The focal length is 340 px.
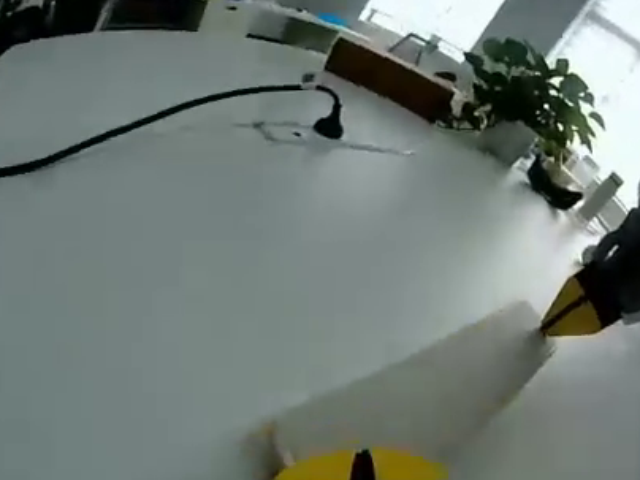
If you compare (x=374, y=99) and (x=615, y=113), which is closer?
(x=374, y=99)

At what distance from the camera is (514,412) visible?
18.4cm

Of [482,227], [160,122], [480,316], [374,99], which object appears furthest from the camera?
[374,99]

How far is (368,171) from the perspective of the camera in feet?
1.220

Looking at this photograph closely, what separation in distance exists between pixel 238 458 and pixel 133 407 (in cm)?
5.2

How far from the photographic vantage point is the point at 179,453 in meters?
0.112

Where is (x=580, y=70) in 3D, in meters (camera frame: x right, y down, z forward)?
(1.840, -1.415, 1.724)

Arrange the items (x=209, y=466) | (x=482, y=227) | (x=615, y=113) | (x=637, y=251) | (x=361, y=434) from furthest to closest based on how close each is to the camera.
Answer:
1. (x=615, y=113)
2. (x=482, y=227)
3. (x=637, y=251)
4. (x=361, y=434)
5. (x=209, y=466)

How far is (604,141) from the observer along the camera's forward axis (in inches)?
65.51

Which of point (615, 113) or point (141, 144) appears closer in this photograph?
point (141, 144)

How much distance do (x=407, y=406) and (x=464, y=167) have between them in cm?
51.4

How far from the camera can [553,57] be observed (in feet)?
6.119

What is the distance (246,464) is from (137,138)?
0.279m

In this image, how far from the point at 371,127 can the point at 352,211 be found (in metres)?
0.265

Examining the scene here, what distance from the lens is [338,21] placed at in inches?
116.91

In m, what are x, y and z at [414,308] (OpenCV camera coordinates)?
(0.067, 0.048, 0.230)

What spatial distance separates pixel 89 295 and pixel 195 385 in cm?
7.9

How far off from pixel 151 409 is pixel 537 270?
0.447 m

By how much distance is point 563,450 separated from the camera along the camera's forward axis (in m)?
0.169

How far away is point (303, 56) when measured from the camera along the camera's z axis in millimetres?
793

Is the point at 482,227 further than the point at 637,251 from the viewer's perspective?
Yes

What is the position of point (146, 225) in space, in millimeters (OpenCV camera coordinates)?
(-114, -13, 200)

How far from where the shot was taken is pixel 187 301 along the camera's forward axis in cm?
17.1
